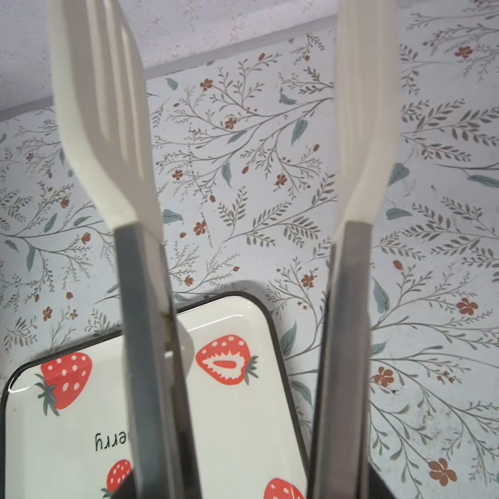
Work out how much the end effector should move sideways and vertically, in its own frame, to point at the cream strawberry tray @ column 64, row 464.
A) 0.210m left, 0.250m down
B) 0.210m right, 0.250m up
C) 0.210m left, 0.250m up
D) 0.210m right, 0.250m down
A
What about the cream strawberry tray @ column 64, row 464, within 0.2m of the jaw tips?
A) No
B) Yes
A
